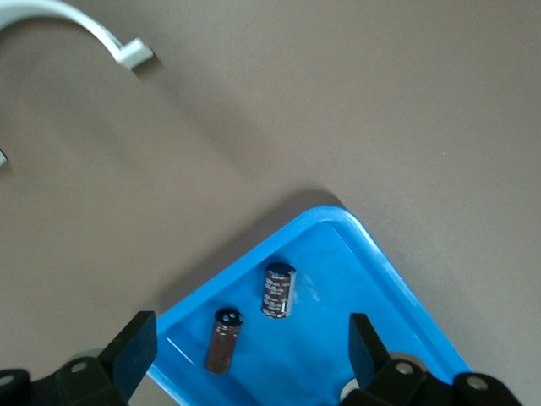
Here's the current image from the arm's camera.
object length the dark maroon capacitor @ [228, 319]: 2.5 in
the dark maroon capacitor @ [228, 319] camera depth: 12.8 in
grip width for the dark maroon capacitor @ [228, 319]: 0.9 in
